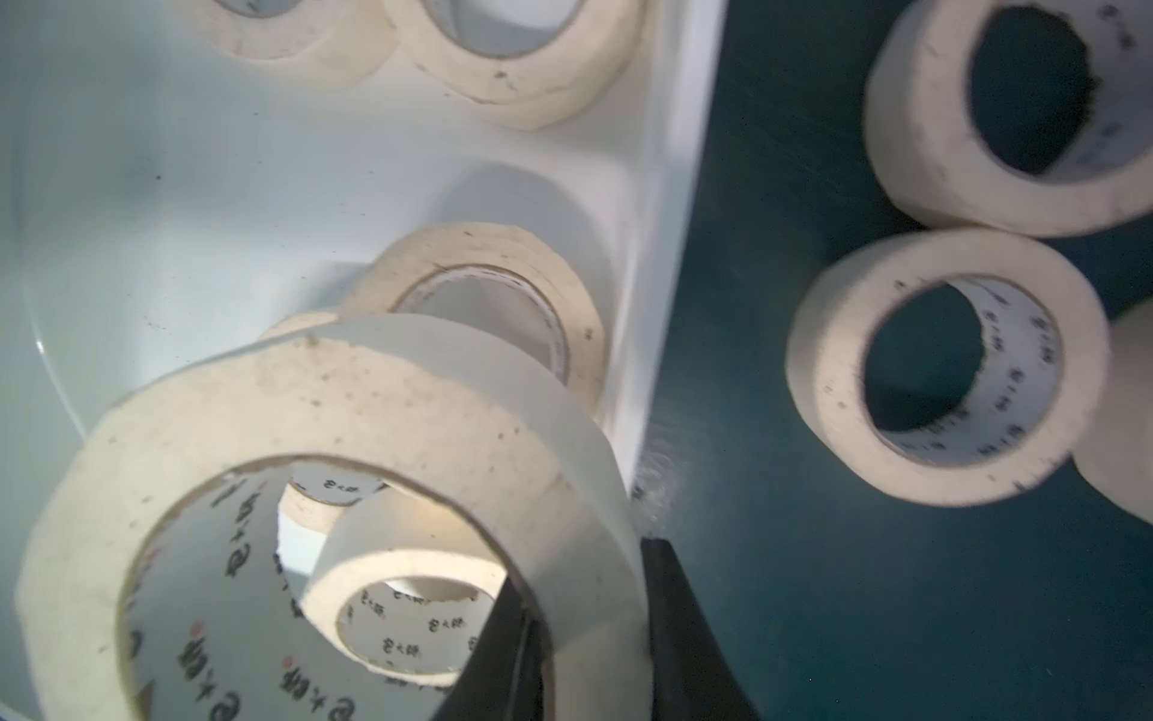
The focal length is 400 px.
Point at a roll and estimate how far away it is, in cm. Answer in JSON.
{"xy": [994, 446], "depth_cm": 18.3}
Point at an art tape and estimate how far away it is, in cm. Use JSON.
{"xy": [166, 626], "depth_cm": 8.3}
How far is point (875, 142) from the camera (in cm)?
19.2
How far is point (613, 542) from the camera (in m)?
0.066
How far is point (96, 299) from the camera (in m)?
0.256
